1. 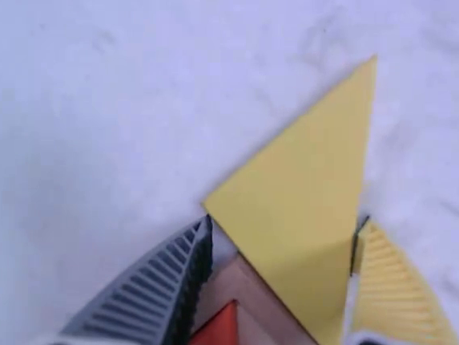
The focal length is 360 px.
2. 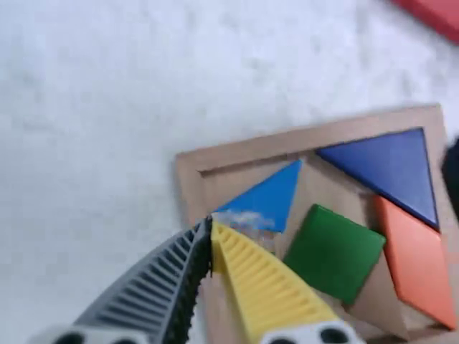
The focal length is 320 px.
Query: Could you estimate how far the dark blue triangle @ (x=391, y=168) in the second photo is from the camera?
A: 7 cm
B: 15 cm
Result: B: 15 cm
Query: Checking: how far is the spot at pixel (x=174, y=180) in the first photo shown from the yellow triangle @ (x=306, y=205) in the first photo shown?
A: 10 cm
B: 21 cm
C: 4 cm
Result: C: 4 cm
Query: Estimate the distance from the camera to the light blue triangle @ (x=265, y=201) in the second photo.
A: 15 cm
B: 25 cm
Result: A: 15 cm
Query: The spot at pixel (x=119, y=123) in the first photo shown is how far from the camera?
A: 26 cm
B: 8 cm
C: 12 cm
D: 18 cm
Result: C: 12 cm
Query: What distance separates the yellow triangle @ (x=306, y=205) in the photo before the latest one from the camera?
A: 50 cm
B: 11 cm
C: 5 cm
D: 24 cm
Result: B: 11 cm
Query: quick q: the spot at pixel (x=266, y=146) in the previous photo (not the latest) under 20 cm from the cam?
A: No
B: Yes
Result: B: Yes
